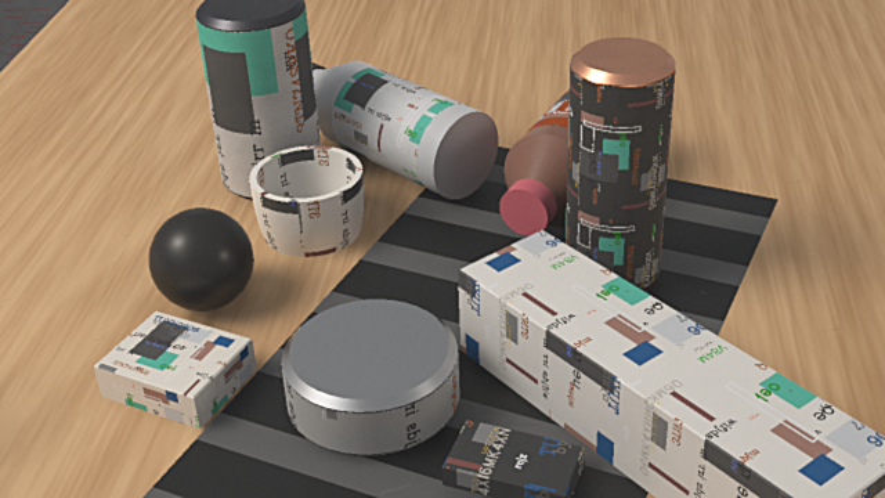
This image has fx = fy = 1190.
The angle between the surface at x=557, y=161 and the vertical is 49 deg.
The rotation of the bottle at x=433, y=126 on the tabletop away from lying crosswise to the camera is 46 deg.
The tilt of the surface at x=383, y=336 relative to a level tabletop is 0 deg.
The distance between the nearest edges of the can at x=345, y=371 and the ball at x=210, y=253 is 6.2 centimetres.
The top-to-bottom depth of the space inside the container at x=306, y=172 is 3.6 centimetres.
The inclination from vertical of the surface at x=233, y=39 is 0 deg.
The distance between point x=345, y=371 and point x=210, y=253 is 11.7 centimetres.
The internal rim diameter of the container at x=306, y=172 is 5.9 centimetres.
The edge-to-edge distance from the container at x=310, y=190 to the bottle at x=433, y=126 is 3.0 centimetres.
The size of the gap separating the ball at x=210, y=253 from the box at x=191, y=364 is 1.3 centimetres.
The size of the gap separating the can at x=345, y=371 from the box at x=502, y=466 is 1.1 centimetres.
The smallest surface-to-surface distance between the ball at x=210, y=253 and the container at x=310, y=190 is 2.7 centimetres.
